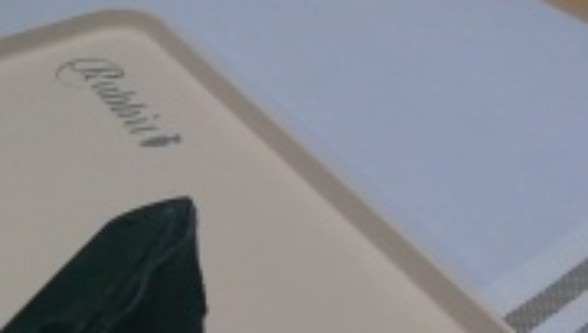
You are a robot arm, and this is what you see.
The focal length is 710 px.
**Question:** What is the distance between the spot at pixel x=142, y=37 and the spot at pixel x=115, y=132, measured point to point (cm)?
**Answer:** 9.3cm.

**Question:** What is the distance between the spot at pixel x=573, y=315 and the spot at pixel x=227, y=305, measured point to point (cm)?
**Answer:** 13.9cm.

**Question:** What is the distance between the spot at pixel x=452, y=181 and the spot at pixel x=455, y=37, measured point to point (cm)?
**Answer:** 13.9cm.

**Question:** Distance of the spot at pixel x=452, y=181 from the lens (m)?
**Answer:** 0.339m.

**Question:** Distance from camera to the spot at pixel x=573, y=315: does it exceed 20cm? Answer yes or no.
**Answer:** Yes.

